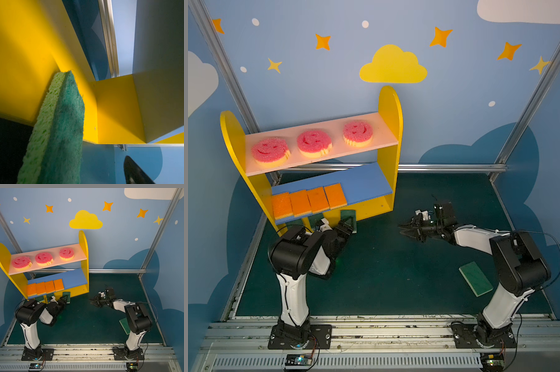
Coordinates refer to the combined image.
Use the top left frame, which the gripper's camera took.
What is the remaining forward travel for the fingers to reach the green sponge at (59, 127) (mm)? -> 9 millimetres
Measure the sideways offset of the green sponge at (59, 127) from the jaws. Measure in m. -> left by 0.020 metres
